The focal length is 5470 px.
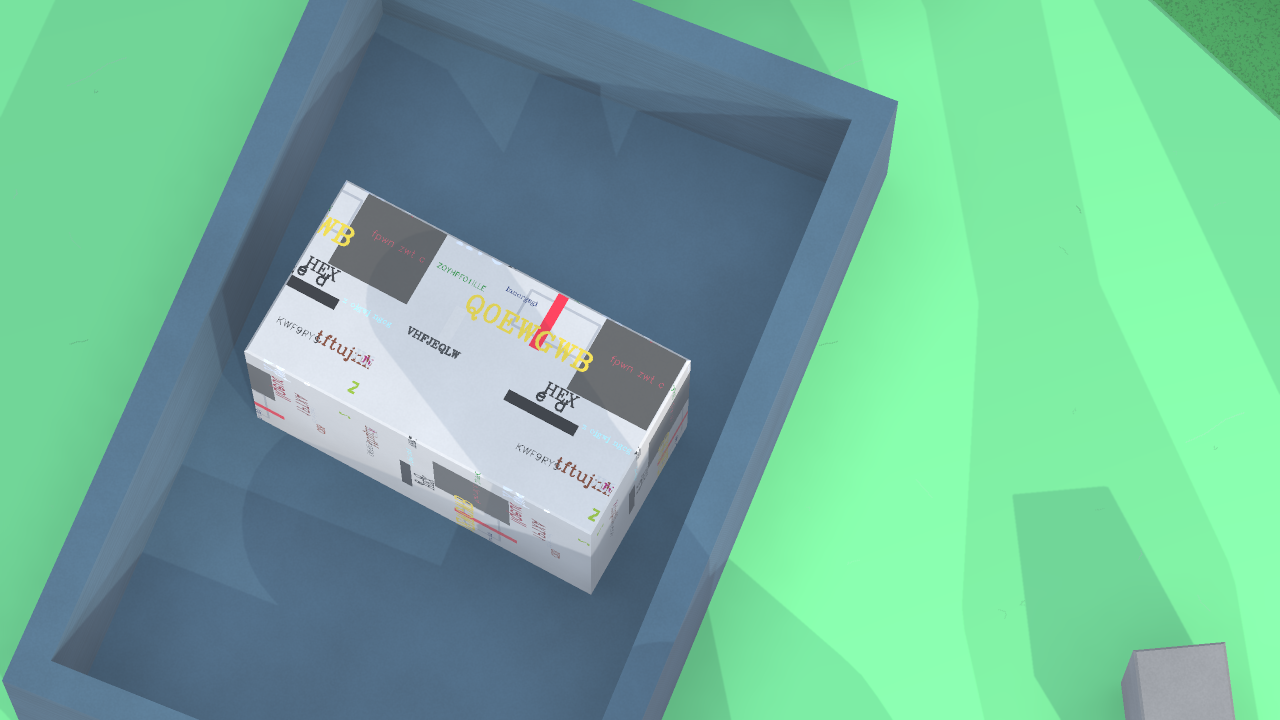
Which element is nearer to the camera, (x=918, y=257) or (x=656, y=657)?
(x=656, y=657)

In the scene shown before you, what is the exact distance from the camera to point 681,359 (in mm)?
1828

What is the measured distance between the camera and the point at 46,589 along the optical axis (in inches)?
71.22

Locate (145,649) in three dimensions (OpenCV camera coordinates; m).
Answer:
(-0.170, 0.099, 1.877)

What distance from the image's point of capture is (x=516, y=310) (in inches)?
72.16

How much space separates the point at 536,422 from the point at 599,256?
0.12m

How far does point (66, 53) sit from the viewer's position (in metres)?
1.95

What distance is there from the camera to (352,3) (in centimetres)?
188.3

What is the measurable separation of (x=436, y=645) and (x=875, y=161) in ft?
0.73

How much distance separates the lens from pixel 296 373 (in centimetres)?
182.6

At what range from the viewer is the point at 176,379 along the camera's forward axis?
1.83m

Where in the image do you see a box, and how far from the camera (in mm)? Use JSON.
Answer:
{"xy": [468, 386], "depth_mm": 1825}

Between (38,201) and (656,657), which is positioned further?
(38,201)

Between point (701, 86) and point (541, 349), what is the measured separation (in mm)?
121

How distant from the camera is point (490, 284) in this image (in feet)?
6.02

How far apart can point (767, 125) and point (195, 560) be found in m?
0.25

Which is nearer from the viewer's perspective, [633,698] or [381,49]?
[633,698]

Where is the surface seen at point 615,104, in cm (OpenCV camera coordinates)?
(-0.9, -9.0, 193.8)
